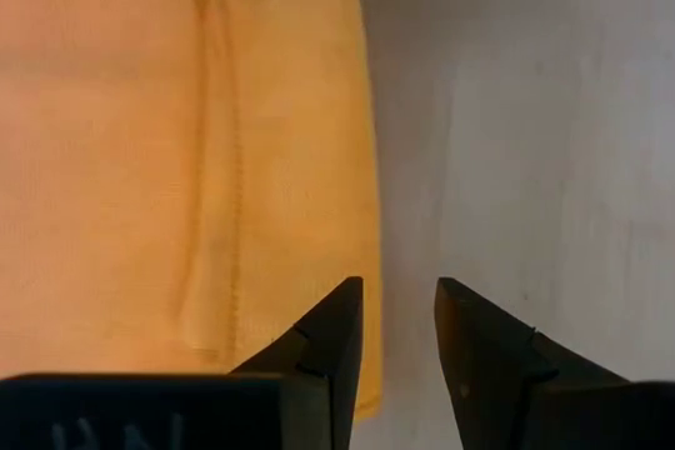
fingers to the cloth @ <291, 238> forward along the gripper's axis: 2.0 inches
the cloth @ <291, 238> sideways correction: 1.5 inches left
